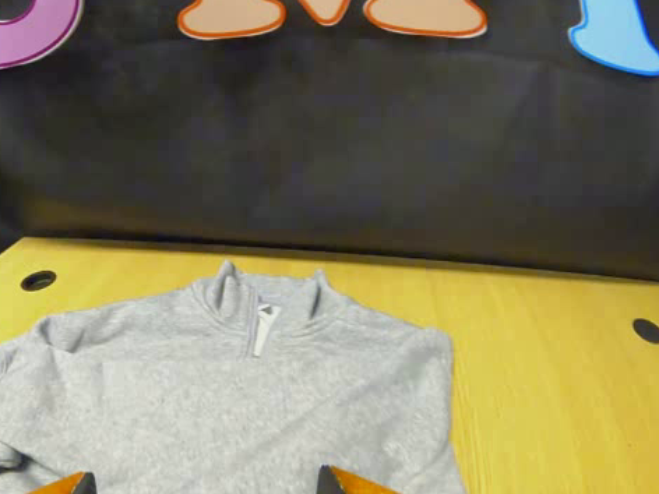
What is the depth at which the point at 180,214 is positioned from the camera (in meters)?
0.597

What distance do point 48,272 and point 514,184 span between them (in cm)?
67.5

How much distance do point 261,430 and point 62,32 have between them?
564 millimetres

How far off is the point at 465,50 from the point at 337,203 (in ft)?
0.940

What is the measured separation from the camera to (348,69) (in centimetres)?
50.1

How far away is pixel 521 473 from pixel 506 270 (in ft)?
1.259

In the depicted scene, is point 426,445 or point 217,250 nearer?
point 426,445

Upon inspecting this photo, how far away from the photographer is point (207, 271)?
590 millimetres

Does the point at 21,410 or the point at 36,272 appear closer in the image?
the point at 21,410

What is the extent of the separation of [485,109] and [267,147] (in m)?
0.286

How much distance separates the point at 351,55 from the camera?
1.617ft

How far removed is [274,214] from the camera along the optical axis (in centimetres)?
59.8

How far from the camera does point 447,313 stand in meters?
0.539

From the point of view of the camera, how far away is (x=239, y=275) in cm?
56.8

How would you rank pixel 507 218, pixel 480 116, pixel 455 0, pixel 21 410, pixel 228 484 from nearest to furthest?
1. pixel 228 484
2. pixel 21 410
3. pixel 455 0
4. pixel 480 116
5. pixel 507 218

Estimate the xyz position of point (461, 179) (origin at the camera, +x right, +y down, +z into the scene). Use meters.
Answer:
(0.177, -0.101, 0.569)

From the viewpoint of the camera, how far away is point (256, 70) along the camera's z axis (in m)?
0.497

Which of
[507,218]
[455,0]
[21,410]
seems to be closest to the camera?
[21,410]

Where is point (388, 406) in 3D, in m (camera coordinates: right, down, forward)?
(0.057, 0.149, 0.358)

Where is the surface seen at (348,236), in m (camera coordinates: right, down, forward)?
(0.027, -0.016, 0.616)

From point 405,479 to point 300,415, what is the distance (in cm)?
11.2

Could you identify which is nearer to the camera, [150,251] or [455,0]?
[455,0]

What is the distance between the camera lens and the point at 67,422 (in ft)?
1.035
